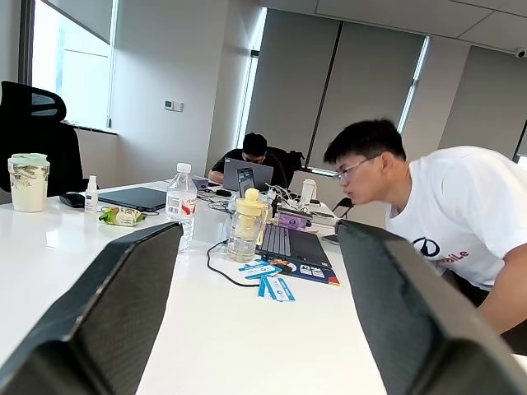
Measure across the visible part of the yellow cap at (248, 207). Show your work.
Real size ≈ 5.9 cm
Endpoints: (243, 214), (258, 197)
Size in pixels = √((258 - 243)² + (214 - 197)²) = 23 px
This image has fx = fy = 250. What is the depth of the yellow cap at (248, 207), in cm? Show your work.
Depth = focal length · real size / size in pixels = 250 · 5.9 / 23 = 64.1 cm
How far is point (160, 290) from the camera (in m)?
0.085
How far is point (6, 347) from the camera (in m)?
0.291
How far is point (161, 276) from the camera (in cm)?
8.6
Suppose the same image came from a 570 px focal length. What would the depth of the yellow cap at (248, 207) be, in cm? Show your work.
Depth = focal length · real size / size in pixels = 570 · 5.9 / 23 = 146.2 cm
